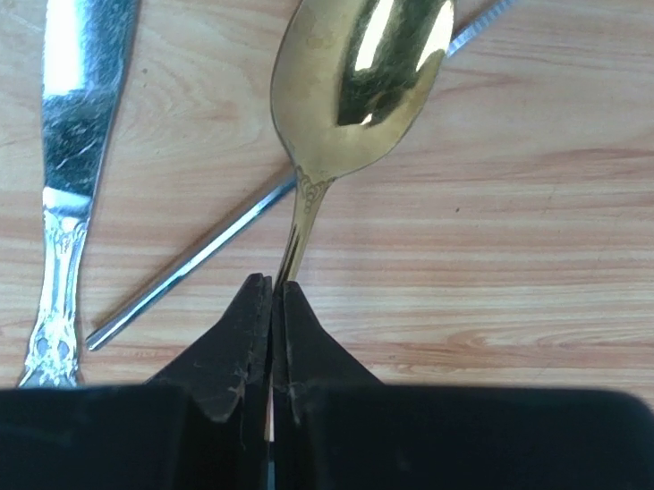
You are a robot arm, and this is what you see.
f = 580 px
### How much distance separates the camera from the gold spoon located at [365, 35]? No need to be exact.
14 centimeters

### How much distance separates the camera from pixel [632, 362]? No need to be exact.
27 centimeters

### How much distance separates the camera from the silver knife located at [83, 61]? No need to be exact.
14 centimeters

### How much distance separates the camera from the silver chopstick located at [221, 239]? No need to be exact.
19 centimeters

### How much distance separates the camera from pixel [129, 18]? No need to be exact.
14 centimeters

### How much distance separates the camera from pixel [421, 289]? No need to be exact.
22 centimeters

